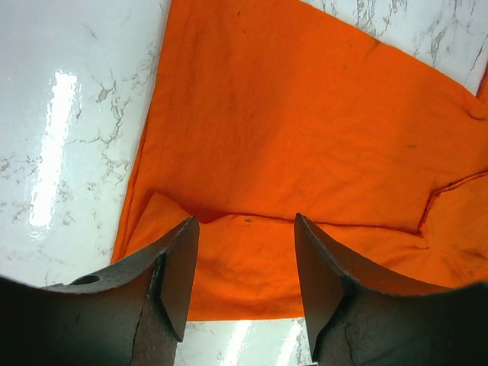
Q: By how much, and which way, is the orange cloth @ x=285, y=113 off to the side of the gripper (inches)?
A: Right by 1.4 inches
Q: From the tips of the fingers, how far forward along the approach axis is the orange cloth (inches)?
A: 5.6 inches
